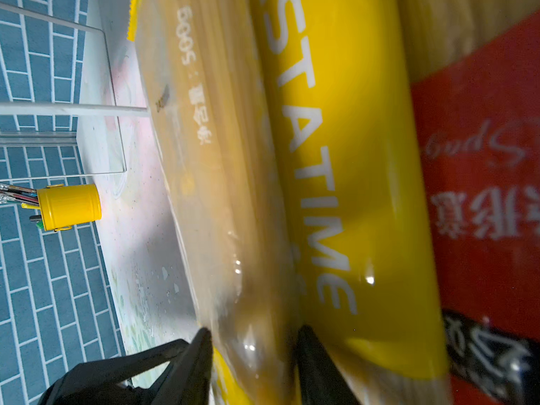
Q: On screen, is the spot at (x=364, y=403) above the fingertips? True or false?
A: False
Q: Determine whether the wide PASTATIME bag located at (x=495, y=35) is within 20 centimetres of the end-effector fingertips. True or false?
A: True
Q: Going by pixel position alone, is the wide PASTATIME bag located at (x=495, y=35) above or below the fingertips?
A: Above
